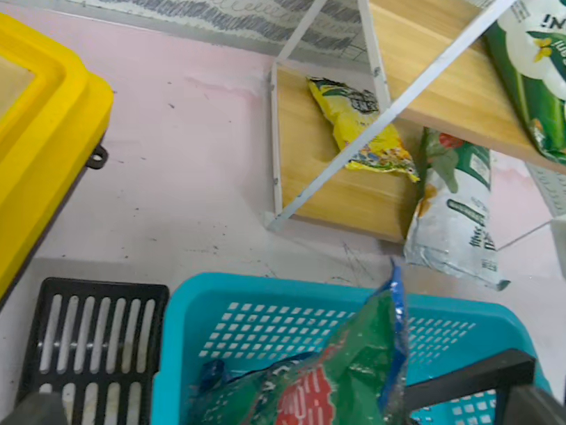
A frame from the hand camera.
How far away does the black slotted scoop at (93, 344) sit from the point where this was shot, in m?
Approx. 0.377 meters.
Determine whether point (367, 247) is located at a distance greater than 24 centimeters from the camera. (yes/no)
Yes.
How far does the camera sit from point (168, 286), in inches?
Approx. 16.8 inches.
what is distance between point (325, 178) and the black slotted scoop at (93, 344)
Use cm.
Approx. 22.5 centimeters.
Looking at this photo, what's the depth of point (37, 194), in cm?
Approx. 25.1 centimeters.
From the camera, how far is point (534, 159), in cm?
Approx. 42.2 centimeters.
